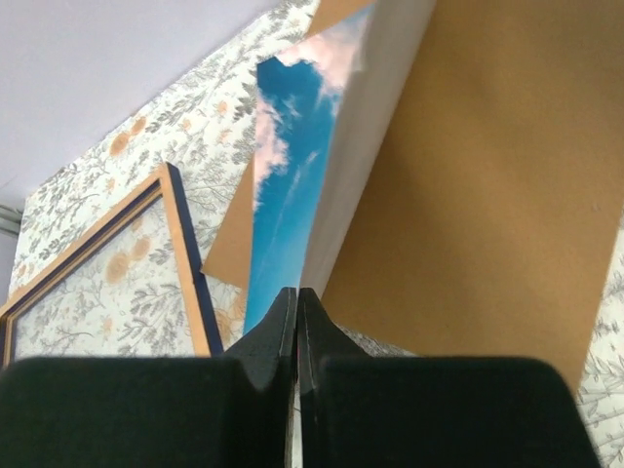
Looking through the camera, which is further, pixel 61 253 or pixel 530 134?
pixel 61 253

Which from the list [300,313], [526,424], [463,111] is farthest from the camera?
[463,111]

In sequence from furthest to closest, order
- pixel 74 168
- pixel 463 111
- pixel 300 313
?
pixel 74 168, pixel 463 111, pixel 300 313

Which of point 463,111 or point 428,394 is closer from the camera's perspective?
point 428,394

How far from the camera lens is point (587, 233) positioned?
0.791 ft

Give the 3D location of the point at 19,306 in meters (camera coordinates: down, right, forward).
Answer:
(0.096, -0.385, 0.539)

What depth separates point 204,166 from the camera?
45.9 cm

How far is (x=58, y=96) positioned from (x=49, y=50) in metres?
0.067

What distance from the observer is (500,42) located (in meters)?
0.319

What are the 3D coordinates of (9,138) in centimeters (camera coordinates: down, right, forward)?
(-13.4, -42.7, 58.0)

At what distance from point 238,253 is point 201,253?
0.050m

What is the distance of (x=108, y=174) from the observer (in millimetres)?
565

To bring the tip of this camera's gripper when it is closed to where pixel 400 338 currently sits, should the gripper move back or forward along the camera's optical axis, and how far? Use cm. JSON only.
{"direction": "forward", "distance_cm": 12.6}

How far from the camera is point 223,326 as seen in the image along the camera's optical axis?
358 millimetres

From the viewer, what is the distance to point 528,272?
0.250 metres

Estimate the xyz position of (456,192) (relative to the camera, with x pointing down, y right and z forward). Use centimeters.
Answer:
(-2.9, 10.1, 29.2)

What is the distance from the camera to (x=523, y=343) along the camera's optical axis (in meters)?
0.237

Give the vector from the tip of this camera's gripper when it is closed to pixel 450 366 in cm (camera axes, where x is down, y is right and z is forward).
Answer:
(-1.0, 1.5, -11.5)

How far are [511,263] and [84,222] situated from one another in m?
0.516

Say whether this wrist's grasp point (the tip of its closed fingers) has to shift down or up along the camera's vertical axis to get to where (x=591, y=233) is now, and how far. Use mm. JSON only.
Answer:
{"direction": "up", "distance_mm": 21}

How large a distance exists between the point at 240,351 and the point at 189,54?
0.541m

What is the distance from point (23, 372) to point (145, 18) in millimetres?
555

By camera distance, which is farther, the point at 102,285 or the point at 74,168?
the point at 74,168

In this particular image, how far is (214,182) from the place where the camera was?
0.437 metres

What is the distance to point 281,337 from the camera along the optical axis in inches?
3.69

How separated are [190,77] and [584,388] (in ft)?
1.739

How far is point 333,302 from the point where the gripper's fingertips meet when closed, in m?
0.165
